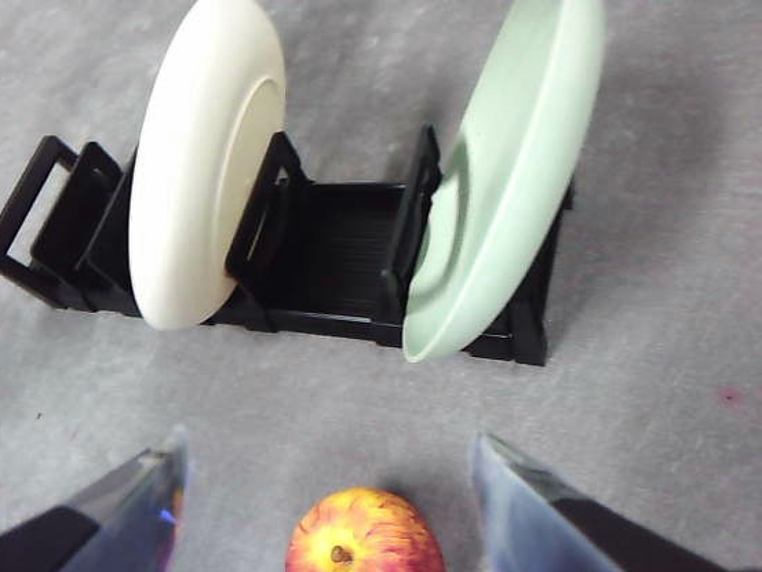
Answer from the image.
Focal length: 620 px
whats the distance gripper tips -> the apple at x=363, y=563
6 inches.
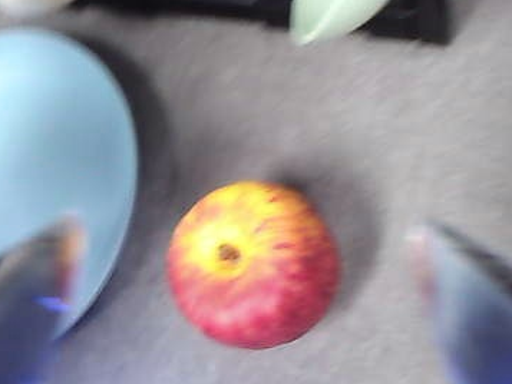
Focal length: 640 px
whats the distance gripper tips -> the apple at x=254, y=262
5 inches.
